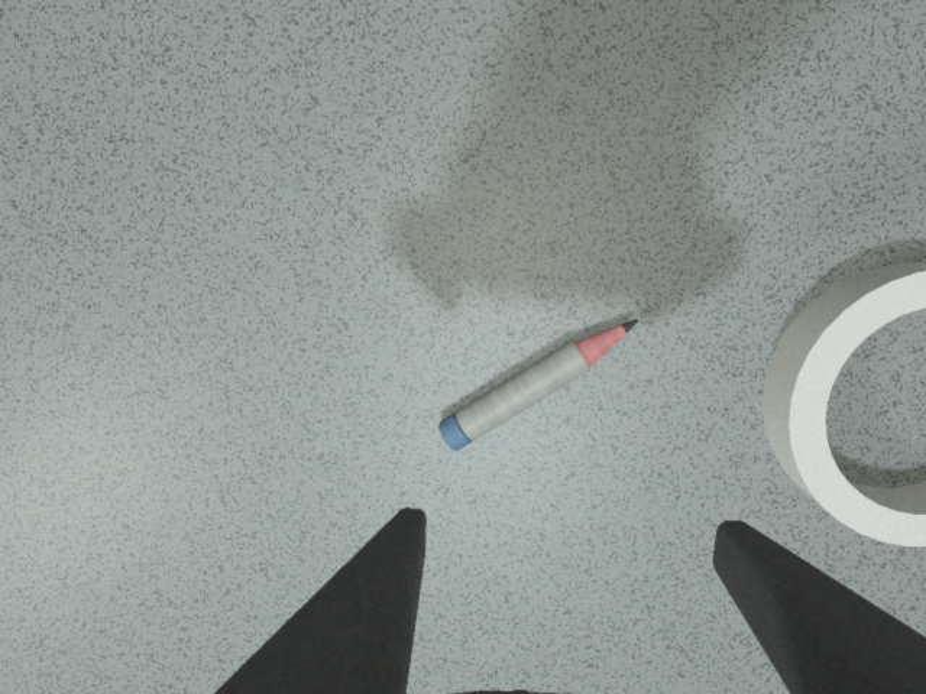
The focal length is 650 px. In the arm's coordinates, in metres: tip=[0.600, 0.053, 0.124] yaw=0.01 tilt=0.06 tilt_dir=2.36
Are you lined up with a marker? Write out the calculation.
Marker: pixel (528, 386)
Where the gripper would land: (540, 402)
Offset right in the picture ≈ -0.006 m
Offset up in the picture ≈ 0.009 m
Picture right, in the arm's axes = (cos(yaw), sin(yaw)) = (cos(0.01), sin(0.01)) = (1.000, 0.010)
Picture up, in the arm's axes = (-sin(yaw), cos(yaw)) = (-0.010, 1.000)
Move = offset right × picture right + offset up × picture up = -0.006 × (1.000, 0.010) + 0.009 × (-0.010, 1.000) = (-0.006, 0.009) m
New position = tip + move = (0.600, 0.053) + (-0.006, 0.009) = (0.594, 0.062) m
Distance to move = √((-0.006)² + 0.009²) = 0.011 m
Lined up (within 0.02 m)? 0.011 < 0.02, so yes
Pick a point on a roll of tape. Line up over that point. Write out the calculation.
Roll of tape: pixel (808, 391)
Where the gripper would land: (540, 402)
Offset right in the picture ≈ 0.091 m
Offset up in the picture ≈ 0.015 m
Picture right, in the arm's axes = (cos(yaw), sin(yaw)) = (cos(0.01), sin(0.01)) = (1.000, 0.010)
Picture up, in the arm's axes = (-sin(yaw), cos(yaw)) = (-0.010, 1.000)
Move = offset right × picture right + offset up × picture up = 0.091 × (1.000, 0.010) + 0.015 × (-0.010, 1.000) = (0.091, 0.016) m
New position = tip + move = (0.600, 0.053) + (0.091, 0.016) = (0.691, 0.069) m
Distance to move = √(0.091² + 0.016²) = 0.092 m
Lined up to begin with (within 0.02 m)? 0.092 ≥ 0.02, so no
